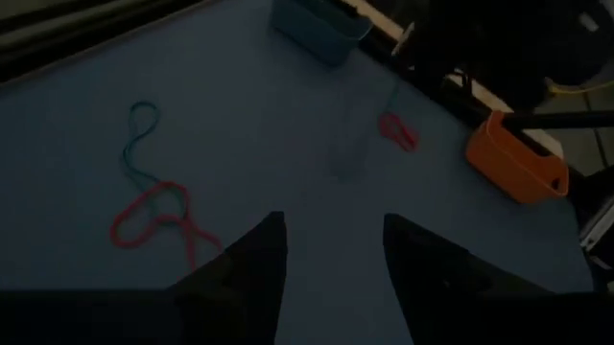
Is it the case that the spot at pixel (33, 137) lies farther from the camera than the spot at pixel (462, 231)? Yes or no? -> No.
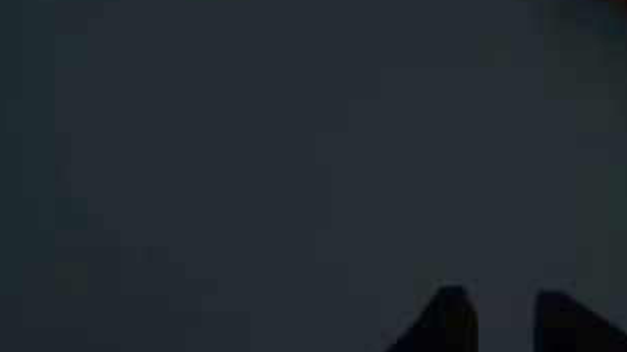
Is it the case that the spot at pixel (300, 273) lies farther from the camera than the spot at pixel (338, 23)? Yes or no? -> No.
